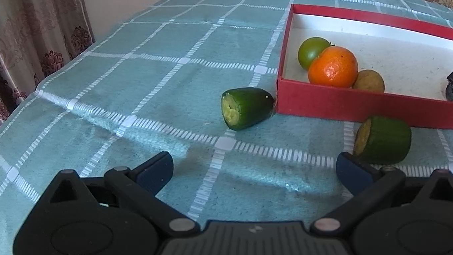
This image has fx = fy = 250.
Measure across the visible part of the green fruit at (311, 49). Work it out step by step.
Physical size ≈ 3.3 cm
Edge pixels: (299, 62), (322, 38)
Apparent size = √((322 - 299)² + (62 - 38)²) = 33 px
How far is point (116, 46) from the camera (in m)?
0.321
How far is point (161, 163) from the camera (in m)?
0.122
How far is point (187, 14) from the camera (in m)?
0.403
